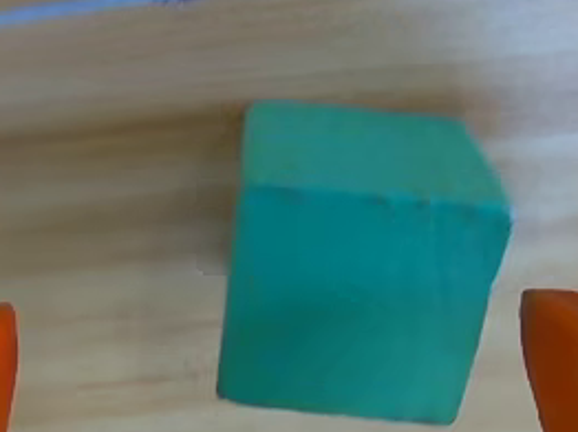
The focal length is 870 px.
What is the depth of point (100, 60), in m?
0.158
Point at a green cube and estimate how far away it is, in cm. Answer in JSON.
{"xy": [362, 265], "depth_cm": 13.0}
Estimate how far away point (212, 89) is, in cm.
16.0
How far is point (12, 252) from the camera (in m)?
0.179
